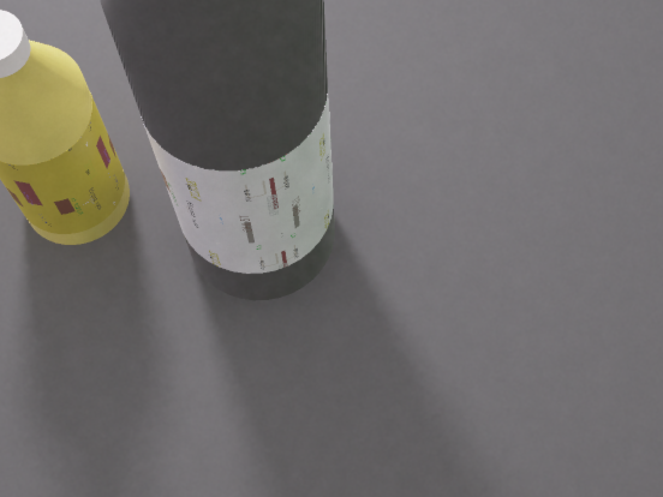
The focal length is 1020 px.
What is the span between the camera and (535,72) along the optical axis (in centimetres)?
65.4

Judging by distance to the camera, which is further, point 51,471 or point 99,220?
point 99,220

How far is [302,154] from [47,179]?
154 millimetres

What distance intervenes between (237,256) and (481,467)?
0.173 meters

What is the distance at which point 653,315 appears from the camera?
58.3 cm

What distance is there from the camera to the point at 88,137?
0.536m

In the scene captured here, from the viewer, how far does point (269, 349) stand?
0.580 metres

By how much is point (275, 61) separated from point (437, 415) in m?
0.250

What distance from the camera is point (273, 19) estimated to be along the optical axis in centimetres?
37.8

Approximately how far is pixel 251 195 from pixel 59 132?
11.0 centimetres

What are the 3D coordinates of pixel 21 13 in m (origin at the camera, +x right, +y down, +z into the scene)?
(-0.208, -0.157, 0.683)

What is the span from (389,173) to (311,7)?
24.4 centimetres

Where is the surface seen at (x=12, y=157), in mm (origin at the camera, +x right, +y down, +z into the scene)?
(-161, -46, 516)

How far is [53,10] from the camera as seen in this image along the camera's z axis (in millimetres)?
684

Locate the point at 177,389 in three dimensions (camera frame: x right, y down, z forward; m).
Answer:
(-0.086, 0.079, 0.572)

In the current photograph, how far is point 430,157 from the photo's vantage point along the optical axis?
2.066ft

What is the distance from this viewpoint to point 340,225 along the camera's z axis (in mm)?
612

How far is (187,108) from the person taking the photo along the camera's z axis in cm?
40.8

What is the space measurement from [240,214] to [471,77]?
9.08 inches
